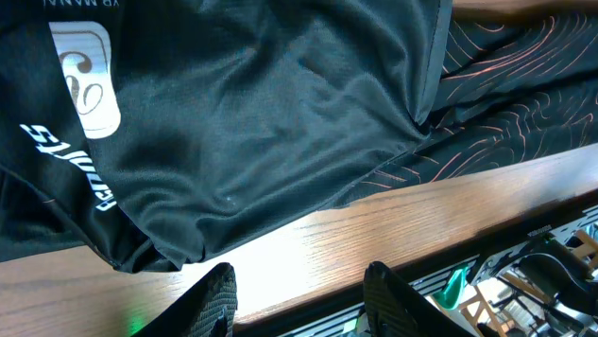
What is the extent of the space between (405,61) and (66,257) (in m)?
0.224

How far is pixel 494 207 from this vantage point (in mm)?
368

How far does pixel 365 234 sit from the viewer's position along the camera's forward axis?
0.956 feet

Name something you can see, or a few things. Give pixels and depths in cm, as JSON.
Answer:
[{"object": "jersey", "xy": [252, 132], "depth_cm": 16.1}]

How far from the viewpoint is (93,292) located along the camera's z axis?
0.205 m

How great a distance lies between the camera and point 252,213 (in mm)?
200

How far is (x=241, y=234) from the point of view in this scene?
201 mm

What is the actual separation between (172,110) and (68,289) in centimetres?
14.9

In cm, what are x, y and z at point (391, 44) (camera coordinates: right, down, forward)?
(4.8, -6.4, 15.7)

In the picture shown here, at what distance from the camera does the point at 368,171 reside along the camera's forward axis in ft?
0.702

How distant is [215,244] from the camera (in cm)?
19.9

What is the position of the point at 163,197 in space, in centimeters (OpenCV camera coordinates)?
(-7.1, 1.5, 16.0)

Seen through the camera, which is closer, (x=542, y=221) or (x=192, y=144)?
(x=192, y=144)

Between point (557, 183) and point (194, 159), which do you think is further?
point (557, 183)

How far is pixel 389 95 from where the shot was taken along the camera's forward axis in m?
0.168

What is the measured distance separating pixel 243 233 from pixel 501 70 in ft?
0.689

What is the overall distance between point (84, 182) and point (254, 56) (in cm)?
9.7

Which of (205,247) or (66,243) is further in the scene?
(205,247)
